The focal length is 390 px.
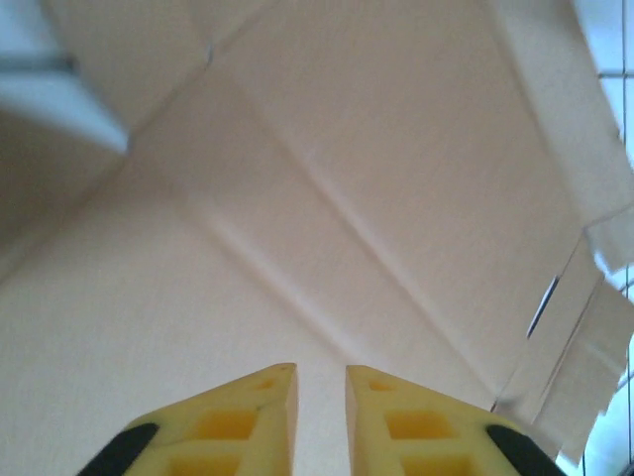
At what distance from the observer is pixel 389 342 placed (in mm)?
216

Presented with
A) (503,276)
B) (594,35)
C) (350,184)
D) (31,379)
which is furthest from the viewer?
(594,35)

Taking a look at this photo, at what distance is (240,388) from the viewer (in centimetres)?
7.7

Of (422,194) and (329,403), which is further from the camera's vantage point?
(422,194)

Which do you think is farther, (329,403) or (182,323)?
(329,403)

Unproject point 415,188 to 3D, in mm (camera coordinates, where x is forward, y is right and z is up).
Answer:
(220, 56, 29)

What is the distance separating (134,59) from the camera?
14.1 centimetres

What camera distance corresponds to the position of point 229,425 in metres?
0.073

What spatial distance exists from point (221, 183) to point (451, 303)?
16.0 centimetres

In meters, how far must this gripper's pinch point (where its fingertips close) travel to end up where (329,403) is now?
0.114

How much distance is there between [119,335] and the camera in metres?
0.144

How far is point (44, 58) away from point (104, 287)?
0.257 ft

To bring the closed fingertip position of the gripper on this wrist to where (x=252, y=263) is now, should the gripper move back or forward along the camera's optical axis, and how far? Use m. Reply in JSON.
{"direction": "forward", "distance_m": 0.076}

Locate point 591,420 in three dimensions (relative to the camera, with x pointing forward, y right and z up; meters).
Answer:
(0.359, 0.256, -0.167)

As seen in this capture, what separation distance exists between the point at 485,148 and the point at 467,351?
0.132 meters

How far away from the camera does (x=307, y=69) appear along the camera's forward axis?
0.586 ft

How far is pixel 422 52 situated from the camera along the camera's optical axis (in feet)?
0.710

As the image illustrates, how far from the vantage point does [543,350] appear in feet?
0.999

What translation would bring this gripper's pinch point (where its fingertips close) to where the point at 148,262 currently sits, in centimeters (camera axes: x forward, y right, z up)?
(5.4, -6.5, 2.6)

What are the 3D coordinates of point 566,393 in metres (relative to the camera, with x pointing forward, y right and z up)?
(0.328, 0.212, -0.129)

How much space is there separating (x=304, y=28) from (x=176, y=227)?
0.106 m

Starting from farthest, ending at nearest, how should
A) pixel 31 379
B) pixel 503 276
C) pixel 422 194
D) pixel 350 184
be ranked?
pixel 503 276 → pixel 422 194 → pixel 350 184 → pixel 31 379

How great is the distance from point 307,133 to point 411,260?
3.66 inches

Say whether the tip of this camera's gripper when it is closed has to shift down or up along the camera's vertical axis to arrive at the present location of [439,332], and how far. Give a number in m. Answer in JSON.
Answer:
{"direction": "down", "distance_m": 0.022}

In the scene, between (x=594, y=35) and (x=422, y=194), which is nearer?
(x=422, y=194)

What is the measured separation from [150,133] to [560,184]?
29.8 centimetres

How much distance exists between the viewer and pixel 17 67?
0.404 ft
